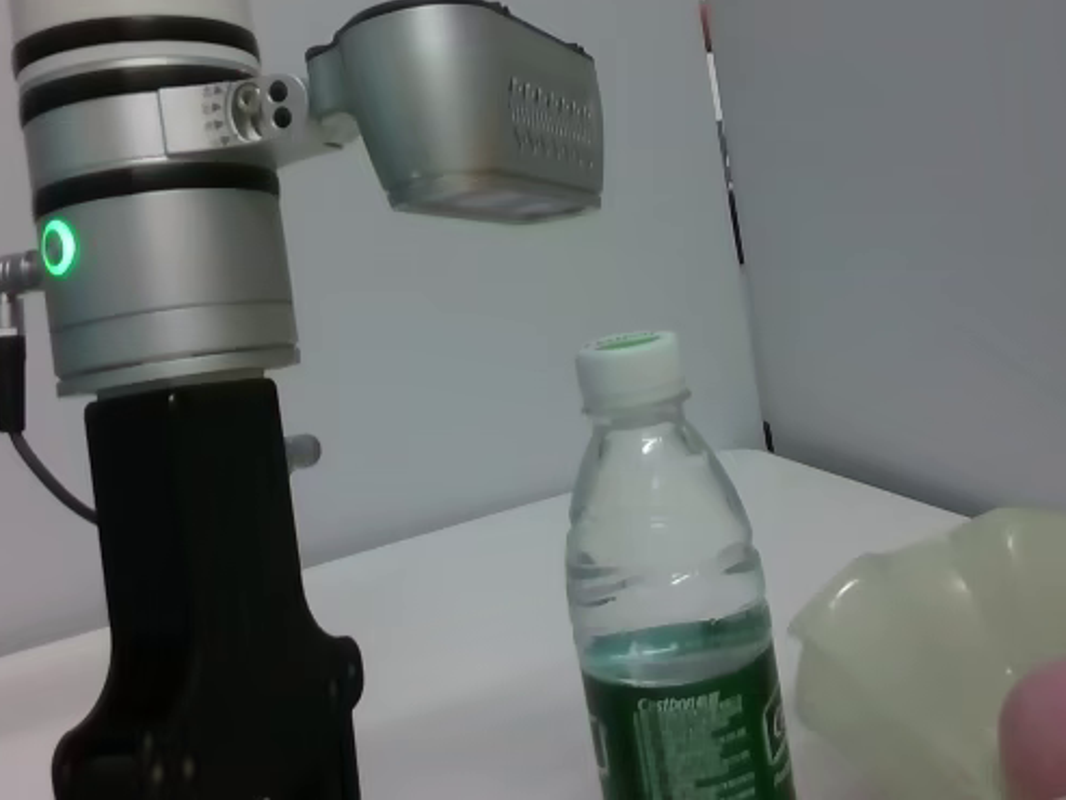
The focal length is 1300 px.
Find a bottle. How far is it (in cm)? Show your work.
Location: (664, 574)
Opposite edges: (569, 590), (756, 558)
Apparent size = √((756 − 569)² + (590 − 558)²) = 190 px
Physical size ≈ 5.6 cm
Distance from the camera = focal length × physical size ÷ apparent size = 1300 × 5.6 ÷ 190 = 38.3 cm
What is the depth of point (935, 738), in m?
0.459
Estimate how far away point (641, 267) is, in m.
0.886
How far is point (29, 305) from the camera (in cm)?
75.3
